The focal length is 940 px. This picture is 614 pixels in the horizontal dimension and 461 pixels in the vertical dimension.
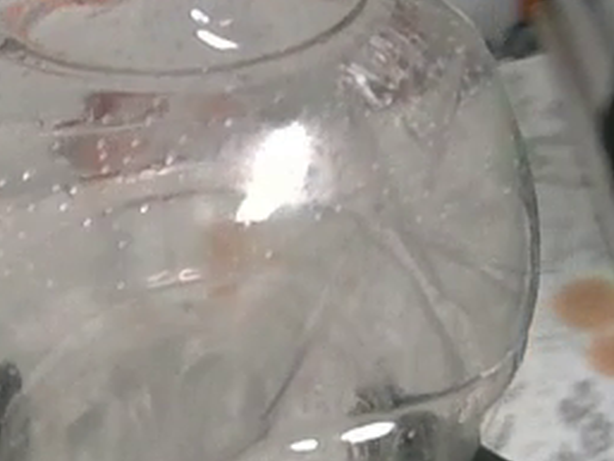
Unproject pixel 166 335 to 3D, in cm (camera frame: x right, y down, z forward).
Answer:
(-1.0, 0.7, 6.6)

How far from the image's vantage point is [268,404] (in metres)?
0.068

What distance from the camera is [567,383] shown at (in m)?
0.527

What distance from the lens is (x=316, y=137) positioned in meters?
0.070

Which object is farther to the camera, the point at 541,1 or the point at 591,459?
the point at 541,1

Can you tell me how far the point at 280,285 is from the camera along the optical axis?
2.65 inches

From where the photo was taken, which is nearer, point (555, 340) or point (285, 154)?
point (285, 154)

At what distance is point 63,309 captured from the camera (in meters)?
0.066

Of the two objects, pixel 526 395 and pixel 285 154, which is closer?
pixel 285 154

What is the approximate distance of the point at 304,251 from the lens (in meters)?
0.068

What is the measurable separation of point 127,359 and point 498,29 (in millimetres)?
790

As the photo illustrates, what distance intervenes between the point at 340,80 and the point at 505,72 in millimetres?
695

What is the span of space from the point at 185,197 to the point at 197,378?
13 millimetres

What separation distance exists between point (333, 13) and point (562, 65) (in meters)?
0.688

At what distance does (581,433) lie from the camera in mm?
503

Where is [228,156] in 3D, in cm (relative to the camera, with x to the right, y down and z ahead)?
(-0.6, -0.5, 6.7)

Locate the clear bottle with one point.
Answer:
(189, 318)

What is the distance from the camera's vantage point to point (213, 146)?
0.067m
